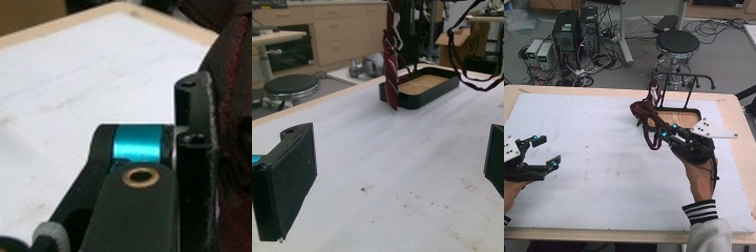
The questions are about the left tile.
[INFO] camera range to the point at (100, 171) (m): 0.082
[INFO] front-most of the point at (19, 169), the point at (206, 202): point at (206, 202)
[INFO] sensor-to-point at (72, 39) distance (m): 0.622
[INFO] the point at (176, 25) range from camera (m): 0.677
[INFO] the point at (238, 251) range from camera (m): 0.103
